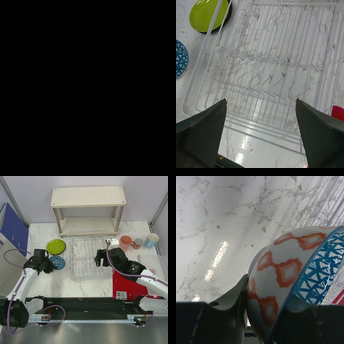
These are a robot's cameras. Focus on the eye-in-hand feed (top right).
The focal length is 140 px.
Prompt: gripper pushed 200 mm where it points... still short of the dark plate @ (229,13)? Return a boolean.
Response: True

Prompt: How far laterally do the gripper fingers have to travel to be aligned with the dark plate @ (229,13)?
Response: Left by 10.5 cm

